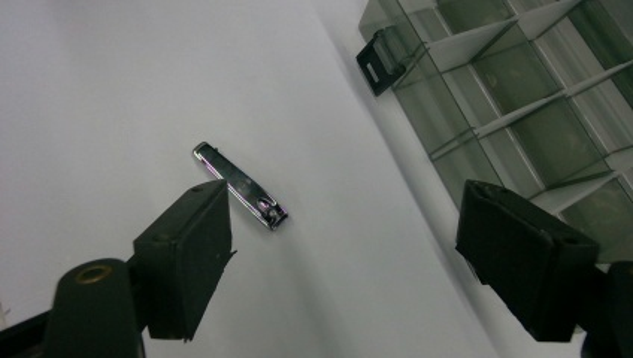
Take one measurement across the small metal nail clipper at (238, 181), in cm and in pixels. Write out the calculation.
Real size ≈ 5.8 cm
Endpoints: (200, 143), (280, 223)
Apparent size = √((280 - 200)² + (223 - 143)²) = 113 px
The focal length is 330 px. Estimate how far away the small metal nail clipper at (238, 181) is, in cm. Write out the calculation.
Depth = focal length · real size / apparent size = 330 · 5.8 / 113 = 16.9 cm
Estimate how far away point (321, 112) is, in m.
0.19
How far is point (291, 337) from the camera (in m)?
0.15
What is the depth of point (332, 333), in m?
0.15
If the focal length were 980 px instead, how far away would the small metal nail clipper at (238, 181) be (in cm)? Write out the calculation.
Depth = focal length · real size / apparent size = 980 · 5.8 / 113 = 50.3 cm
